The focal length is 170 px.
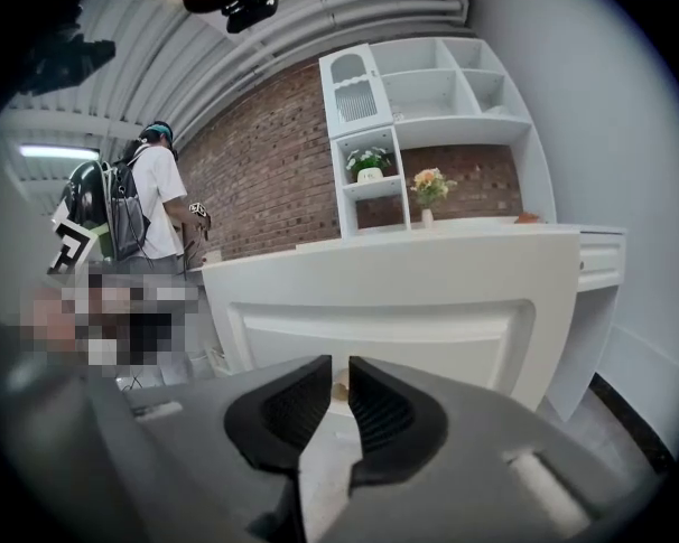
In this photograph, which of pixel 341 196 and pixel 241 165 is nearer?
pixel 341 196

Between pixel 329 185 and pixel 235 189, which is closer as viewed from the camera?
pixel 329 185

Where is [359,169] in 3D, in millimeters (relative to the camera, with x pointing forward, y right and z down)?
(726, 91, -480)

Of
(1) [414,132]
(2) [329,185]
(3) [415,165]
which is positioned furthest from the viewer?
(2) [329,185]

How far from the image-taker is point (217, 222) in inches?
56.61

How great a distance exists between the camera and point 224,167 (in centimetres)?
131.8

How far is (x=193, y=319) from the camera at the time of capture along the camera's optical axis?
0.924 meters

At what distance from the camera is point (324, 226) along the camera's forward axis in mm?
1102

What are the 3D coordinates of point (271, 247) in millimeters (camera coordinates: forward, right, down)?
(1264, -527, -183)

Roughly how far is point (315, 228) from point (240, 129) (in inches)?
52.18

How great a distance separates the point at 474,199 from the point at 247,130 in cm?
189.1

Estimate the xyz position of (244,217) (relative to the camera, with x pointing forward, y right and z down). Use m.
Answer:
(1.312, -0.810, -0.461)

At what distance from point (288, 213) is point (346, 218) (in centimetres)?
61.6

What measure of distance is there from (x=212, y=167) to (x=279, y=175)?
0.984 meters

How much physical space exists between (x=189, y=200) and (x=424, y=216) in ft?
8.010

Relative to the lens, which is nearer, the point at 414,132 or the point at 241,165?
the point at 414,132

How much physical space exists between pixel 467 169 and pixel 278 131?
54.38 inches

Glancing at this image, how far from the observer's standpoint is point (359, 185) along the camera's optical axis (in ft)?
2.257

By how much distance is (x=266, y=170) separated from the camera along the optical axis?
3.860 feet

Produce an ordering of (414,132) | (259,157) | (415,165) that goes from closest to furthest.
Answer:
1. (414,132)
2. (415,165)
3. (259,157)

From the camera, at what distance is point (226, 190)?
134.4 cm

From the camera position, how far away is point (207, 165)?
4.591 ft

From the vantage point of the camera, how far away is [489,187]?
0.740 metres
